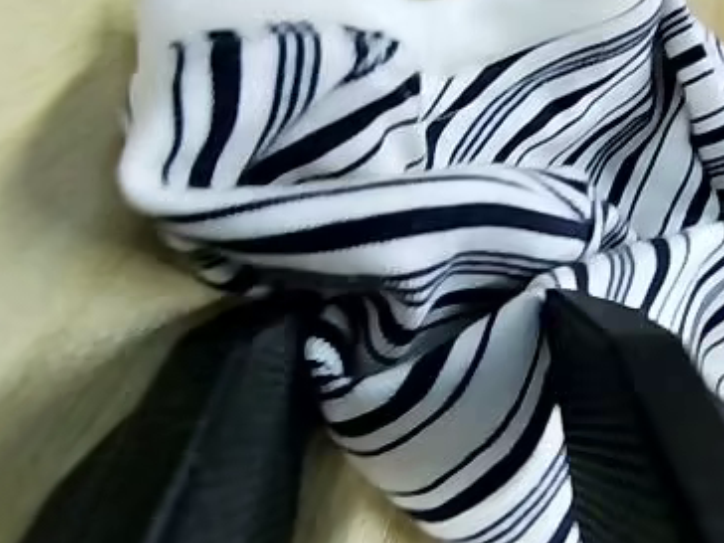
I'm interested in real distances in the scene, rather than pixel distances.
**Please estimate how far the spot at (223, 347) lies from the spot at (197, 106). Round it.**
Straight line: 3 cm.

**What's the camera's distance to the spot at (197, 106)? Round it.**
Somewhere near 8 cm.

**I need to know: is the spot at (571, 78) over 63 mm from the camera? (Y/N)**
Y

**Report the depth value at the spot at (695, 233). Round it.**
That's 13 cm.

